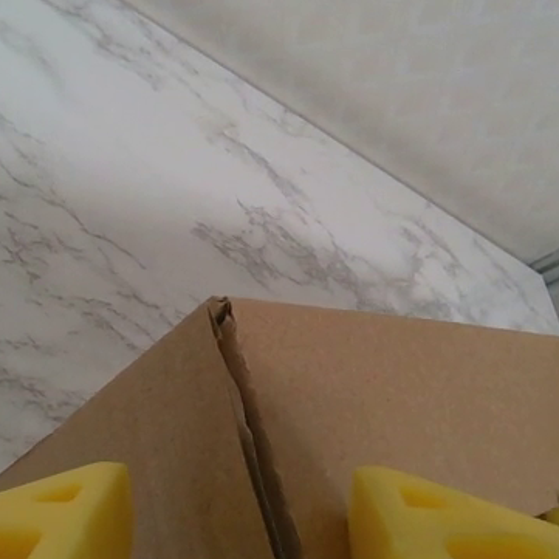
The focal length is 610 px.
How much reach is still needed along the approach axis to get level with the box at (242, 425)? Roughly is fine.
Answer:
Approx. 1 cm
